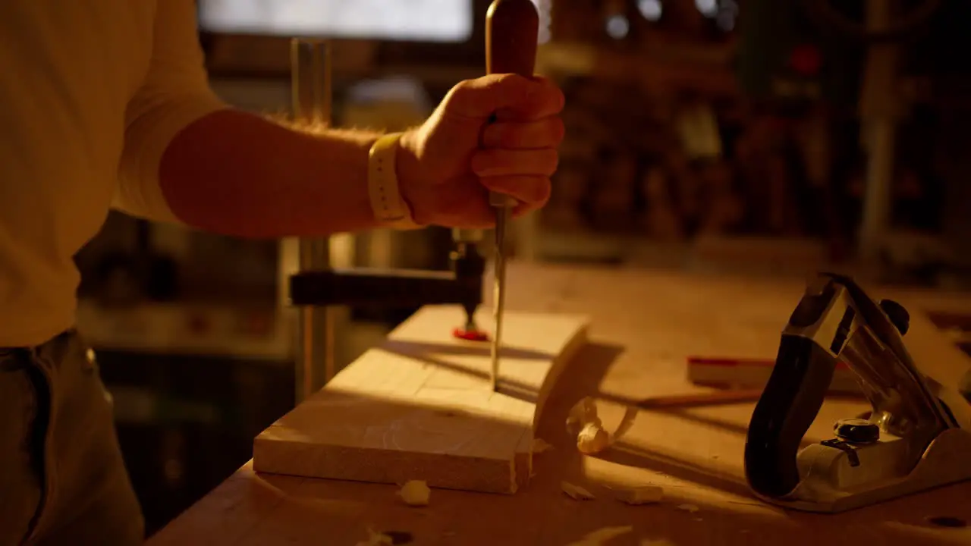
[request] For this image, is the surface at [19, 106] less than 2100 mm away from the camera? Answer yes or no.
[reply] Yes.
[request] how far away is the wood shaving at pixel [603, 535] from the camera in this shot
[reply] Approximately 919 mm.
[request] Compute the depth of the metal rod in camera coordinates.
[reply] Approximately 1330 mm.
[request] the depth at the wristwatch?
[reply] Approximately 1205 mm.
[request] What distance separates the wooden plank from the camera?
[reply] Approximately 1081 mm.
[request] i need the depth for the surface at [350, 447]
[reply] Approximately 989 mm.
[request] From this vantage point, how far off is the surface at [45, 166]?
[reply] Approximately 1102 mm.
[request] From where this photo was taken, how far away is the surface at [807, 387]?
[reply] Approximately 955 mm.
